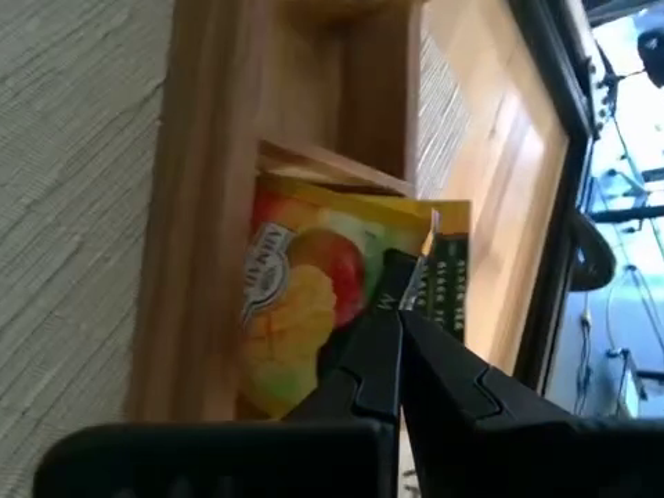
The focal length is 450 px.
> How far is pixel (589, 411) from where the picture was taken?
Roughly 2901 mm from the viewpoint.
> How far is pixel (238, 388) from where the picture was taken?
Roughly 133 mm from the viewpoint.
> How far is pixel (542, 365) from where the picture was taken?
Roughly 320 mm from the viewpoint.
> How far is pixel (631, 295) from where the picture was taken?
Roughly 3678 mm from the viewpoint.
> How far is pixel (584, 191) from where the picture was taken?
Roughly 409 mm from the viewpoint.
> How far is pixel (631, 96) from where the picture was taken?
Roughly 3236 mm from the viewpoint.
